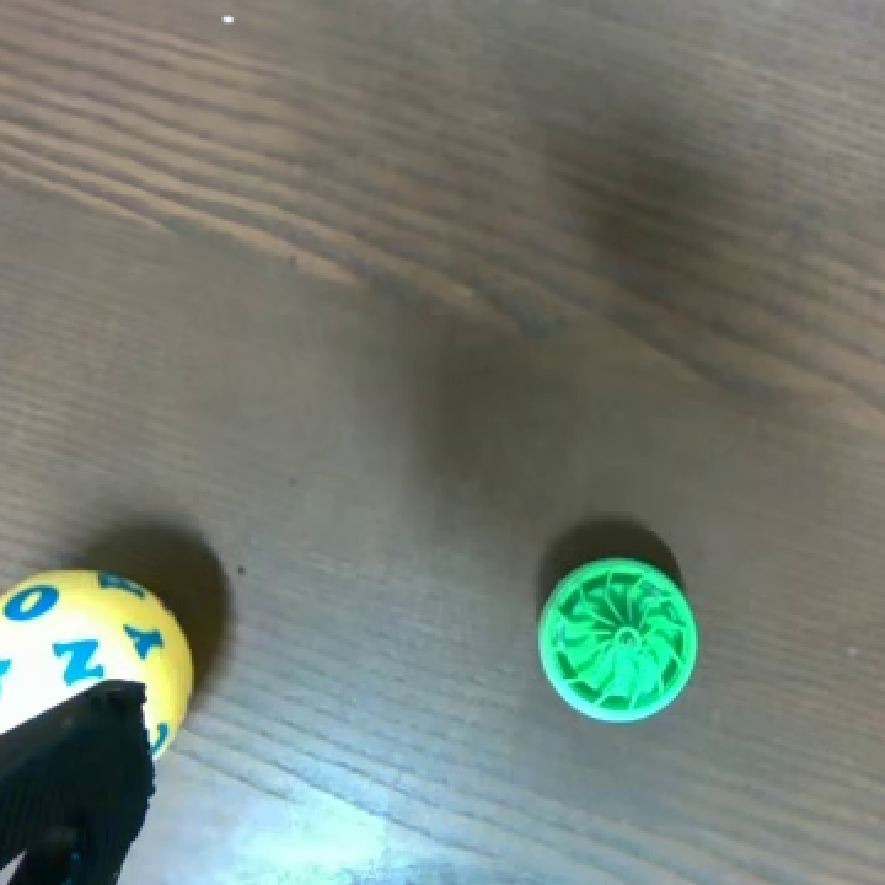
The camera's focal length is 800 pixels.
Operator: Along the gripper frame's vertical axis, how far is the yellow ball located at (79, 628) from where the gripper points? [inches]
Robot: Shift 2.7 in down.
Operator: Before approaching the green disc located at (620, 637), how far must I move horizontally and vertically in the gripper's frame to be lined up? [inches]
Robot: Shift 1.3 in right and 3.8 in down.
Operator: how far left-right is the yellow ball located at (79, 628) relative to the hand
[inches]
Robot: Probably 4.7 in left.
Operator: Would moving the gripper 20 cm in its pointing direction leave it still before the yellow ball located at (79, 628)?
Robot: nope
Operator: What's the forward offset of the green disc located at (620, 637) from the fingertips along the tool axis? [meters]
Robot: 0.133 m from the fingertips.
